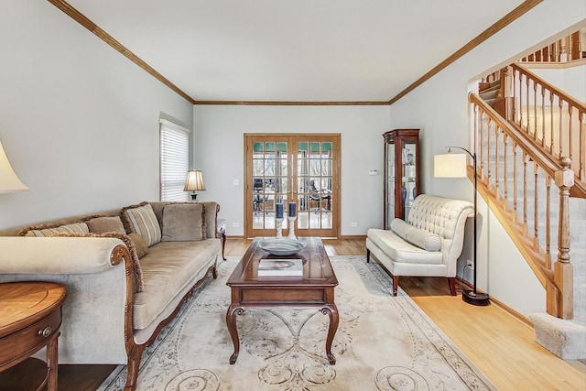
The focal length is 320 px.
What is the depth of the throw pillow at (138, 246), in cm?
288.7
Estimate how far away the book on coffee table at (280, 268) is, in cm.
225.4
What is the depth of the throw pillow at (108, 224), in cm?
271.6
